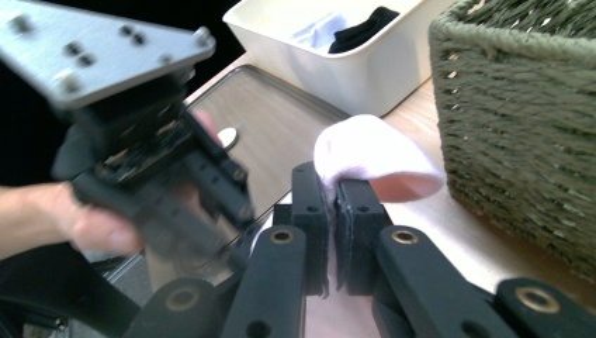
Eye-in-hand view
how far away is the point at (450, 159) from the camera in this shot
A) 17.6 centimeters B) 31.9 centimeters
A)
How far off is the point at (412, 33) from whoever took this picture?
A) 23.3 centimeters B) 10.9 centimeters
A)
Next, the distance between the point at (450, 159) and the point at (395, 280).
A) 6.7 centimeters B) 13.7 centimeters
B)
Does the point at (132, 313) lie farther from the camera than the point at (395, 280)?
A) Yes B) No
A)
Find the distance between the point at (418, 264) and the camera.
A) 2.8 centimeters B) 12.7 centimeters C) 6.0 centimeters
C)
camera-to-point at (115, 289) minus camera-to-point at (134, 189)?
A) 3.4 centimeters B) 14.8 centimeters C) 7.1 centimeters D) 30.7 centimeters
D)
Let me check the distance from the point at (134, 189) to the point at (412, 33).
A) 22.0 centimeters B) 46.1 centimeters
A)
